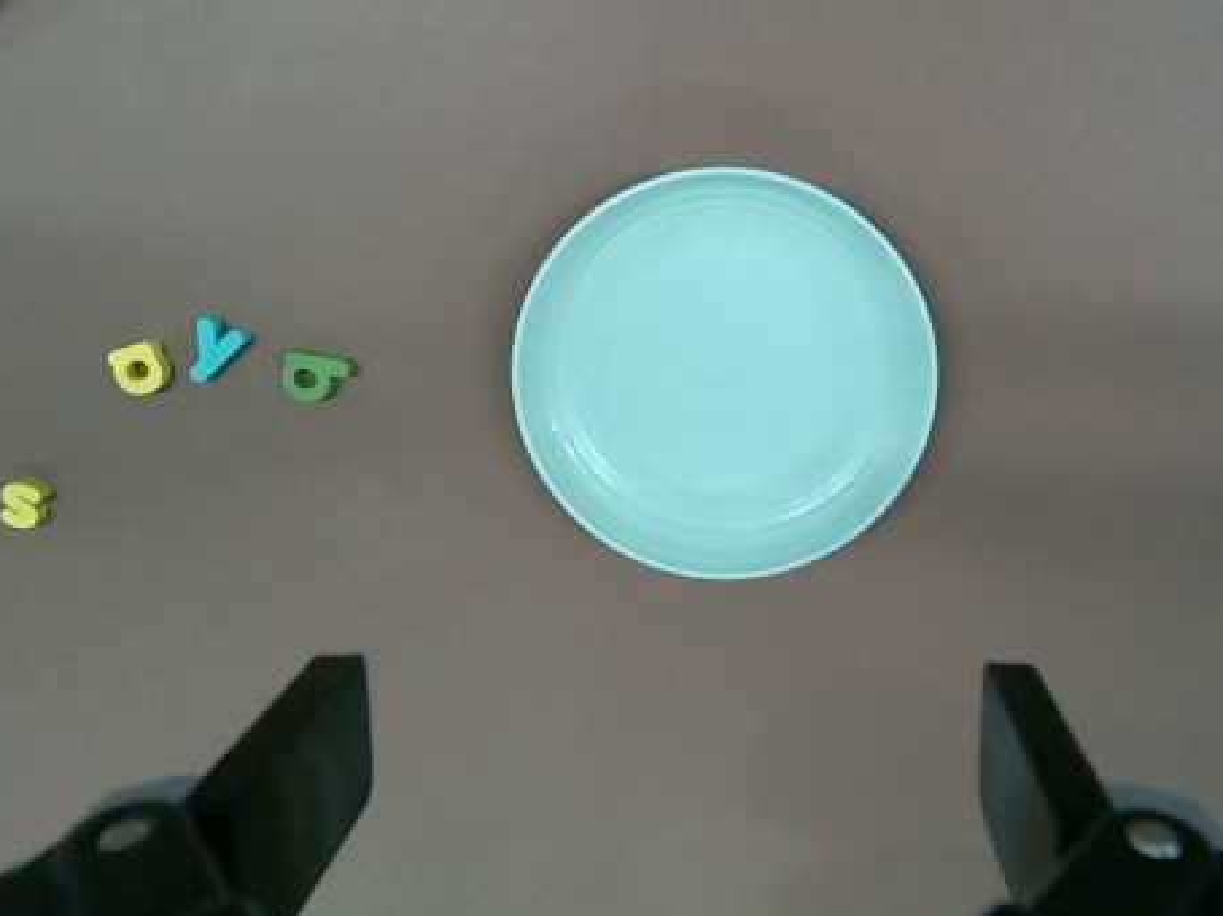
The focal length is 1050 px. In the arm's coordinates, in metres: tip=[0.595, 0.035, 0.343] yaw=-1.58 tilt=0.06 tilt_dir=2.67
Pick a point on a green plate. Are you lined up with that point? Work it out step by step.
Green plate: pixel (725, 348)
Going straight down, the gripper lands at: (742, 309)
Gap right in the image ≈ -0.008 m
Gap up in the image ≈ -0.019 m
Image right, in the arm's axes = (cos(yaw), sin(yaw)) = (cos(-1.58), sin(-1.58)) = (-0.009, -1.000)
Image up, in the arm's axes = (-sin(yaw), cos(yaw)) = (1.000, -0.009)
Move = gap right * image right + gap up * image up = -0.008 * (-0.009, -1.000) + (-0.019) * (1.000, -0.009) = (-0.019, 0.008) m
Goal = tip + move = (0.595, 0.035) + (-0.019, 0.008) = (0.576, 0.043) m
Distance to move = sqrt((-0.019)^2 + 0.008^2) = 0.021 m
Lined up (within 0.02 m)? 0.021 >= 0.02, so no
